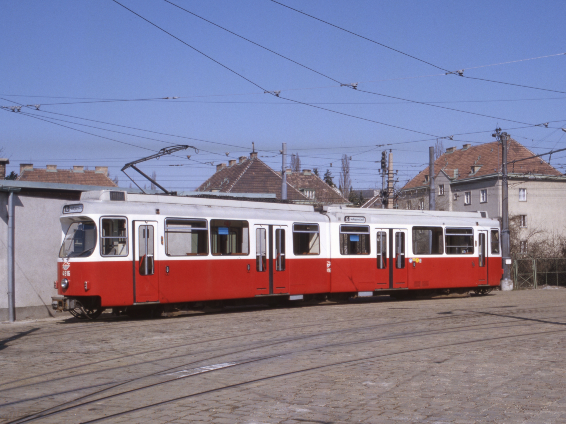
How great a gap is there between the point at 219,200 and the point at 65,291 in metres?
4.58

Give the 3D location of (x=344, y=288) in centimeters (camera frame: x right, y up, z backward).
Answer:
(184, -229, -1929)

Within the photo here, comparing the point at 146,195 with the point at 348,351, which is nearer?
the point at 348,351

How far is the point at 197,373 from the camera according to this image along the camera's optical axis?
331 inches

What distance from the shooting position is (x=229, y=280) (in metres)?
16.5

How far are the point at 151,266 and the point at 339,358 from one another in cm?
686

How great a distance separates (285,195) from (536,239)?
76.2 feet

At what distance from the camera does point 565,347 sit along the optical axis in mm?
10351

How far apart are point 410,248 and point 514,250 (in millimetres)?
18925

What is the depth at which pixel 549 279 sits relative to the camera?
34.0m

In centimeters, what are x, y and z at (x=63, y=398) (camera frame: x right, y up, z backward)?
(-241, -205, -705)

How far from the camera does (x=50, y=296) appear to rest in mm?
17277

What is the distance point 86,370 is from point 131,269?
6039mm

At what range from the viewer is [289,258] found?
58.9 feet

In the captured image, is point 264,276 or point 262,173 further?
point 262,173

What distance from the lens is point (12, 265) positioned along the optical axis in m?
16.2

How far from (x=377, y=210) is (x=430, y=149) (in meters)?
14.9

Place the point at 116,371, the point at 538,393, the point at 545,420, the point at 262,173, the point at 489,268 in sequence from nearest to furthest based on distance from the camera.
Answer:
the point at 545,420 → the point at 538,393 → the point at 116,371 → the point at 489,268 → the point at 262,173

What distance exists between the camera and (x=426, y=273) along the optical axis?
2119 centimetres

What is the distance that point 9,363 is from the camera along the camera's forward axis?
368 inches

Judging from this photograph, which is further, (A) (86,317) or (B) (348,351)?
(A) (86,317)

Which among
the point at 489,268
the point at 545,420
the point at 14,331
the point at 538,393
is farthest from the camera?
the point at 489,268

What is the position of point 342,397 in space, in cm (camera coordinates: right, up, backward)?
(65, -202, -699)
